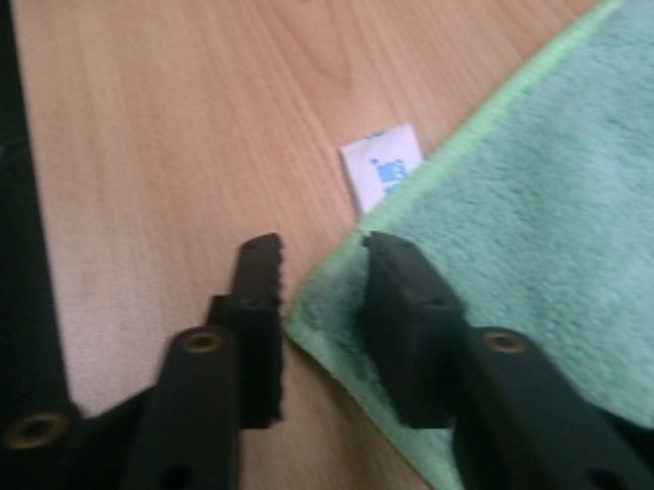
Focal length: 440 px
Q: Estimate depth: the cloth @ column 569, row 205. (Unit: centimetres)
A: 12.5 centimetres from the camera.
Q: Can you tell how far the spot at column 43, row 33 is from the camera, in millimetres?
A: 150 millimetres.
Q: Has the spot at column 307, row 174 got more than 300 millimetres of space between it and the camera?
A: no
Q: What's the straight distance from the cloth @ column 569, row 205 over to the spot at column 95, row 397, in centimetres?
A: The distance is about 13.4 centimetres.
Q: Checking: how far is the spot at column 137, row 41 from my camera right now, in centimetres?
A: About 14.8 centimetres from the camera.
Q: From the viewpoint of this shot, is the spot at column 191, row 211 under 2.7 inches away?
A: no
